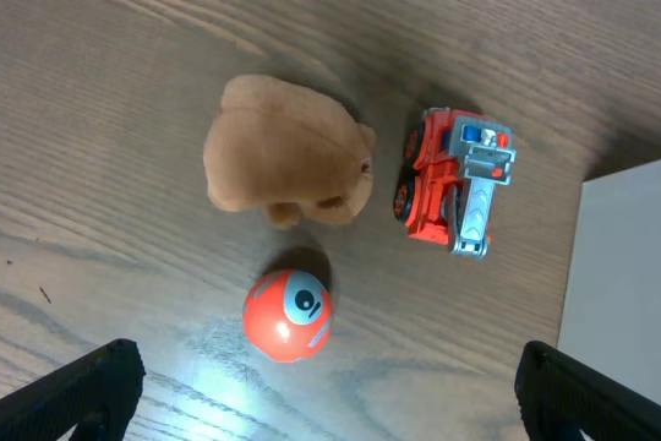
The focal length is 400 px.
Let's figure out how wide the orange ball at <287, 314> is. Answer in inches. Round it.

2

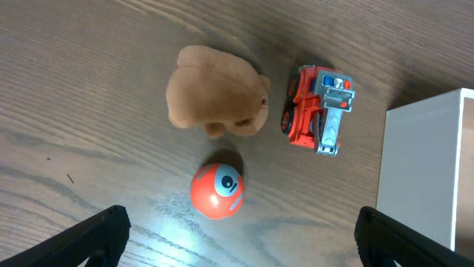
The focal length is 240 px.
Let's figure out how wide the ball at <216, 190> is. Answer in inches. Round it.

2

